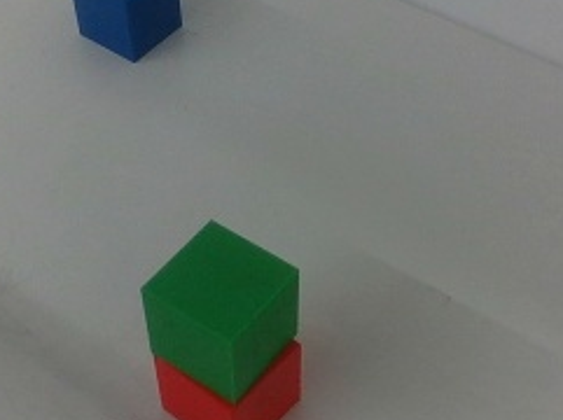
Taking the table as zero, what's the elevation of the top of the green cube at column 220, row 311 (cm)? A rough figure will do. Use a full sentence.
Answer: Measured up from the table, the highest point of the green cube at column 220, row 311 is at 10 cm.
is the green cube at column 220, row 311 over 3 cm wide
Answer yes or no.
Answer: yes
